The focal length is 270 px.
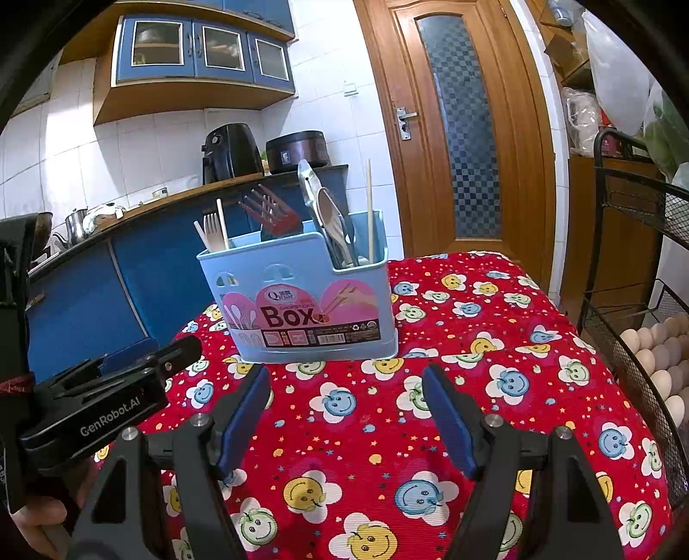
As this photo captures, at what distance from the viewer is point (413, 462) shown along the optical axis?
0.149m

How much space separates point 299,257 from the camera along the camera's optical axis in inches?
8.65

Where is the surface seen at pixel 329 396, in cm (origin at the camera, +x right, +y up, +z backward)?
(-1.4, -8.5, -22.0)

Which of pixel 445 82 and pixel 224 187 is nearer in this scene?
pixel 224 187

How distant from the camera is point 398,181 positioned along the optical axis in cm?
126.9

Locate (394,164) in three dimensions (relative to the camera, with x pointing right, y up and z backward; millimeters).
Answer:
(254, 699, -1232)

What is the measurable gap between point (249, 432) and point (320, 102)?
1.640m

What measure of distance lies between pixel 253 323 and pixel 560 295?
4.745 ft

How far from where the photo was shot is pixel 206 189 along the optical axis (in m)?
0.632

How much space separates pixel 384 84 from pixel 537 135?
0.814 m

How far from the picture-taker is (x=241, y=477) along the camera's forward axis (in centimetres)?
15.5

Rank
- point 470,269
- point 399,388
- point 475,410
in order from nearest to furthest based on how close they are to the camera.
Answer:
point 475,410 → point 399,388 → point 470,269

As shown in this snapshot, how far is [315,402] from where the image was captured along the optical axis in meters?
0.216

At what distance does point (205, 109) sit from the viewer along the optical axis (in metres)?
1.004

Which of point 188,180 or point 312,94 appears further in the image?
point 312,94

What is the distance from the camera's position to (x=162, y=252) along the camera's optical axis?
0.554 m

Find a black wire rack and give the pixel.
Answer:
(594,250)

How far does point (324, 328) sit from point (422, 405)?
11.6cm
